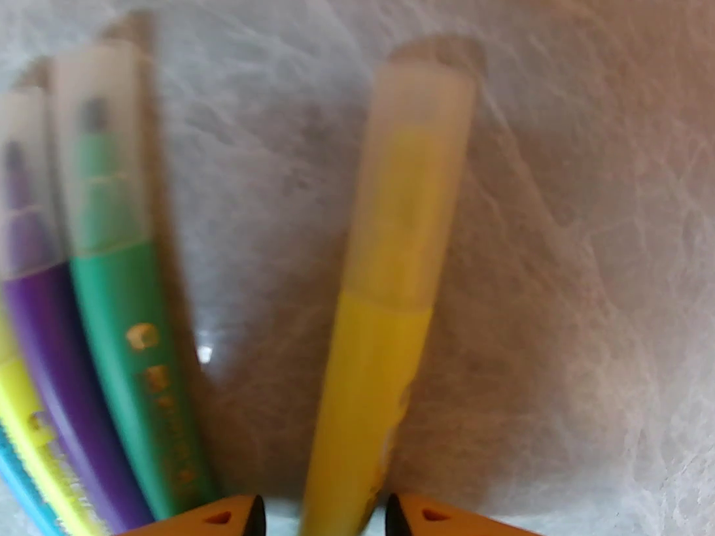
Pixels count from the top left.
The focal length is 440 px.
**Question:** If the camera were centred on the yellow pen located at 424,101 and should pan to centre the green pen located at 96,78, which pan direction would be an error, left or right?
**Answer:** right

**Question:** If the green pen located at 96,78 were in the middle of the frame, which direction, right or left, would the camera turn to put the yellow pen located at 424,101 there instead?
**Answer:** right

